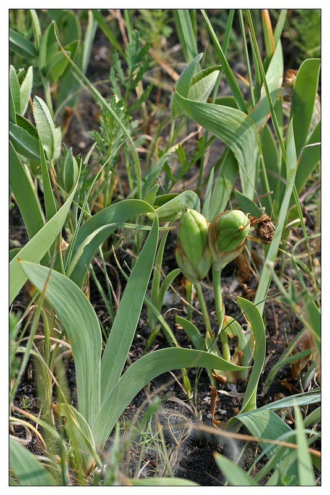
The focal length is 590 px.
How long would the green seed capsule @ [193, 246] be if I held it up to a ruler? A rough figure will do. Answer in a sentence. That's around 5 cm.
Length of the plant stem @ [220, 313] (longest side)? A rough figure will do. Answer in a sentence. I'd say 6 cm.
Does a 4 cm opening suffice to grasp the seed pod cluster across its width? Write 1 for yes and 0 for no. 0
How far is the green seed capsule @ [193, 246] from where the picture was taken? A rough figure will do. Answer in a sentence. It's about 38 cm away.
